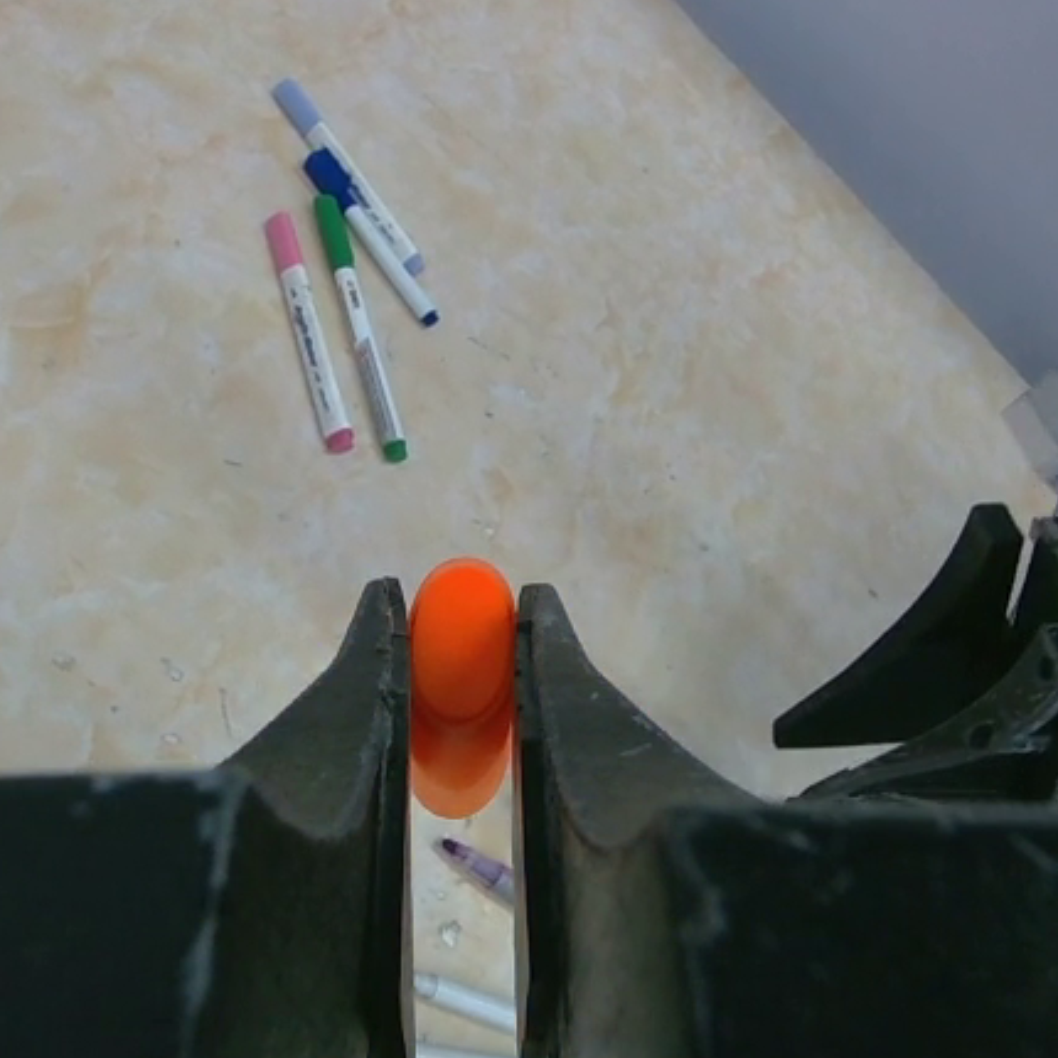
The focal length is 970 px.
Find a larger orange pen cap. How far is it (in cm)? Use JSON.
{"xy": [461, 677], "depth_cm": 12.6}
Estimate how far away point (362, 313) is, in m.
0.455
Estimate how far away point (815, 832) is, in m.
0.033
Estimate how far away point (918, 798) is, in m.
0.331
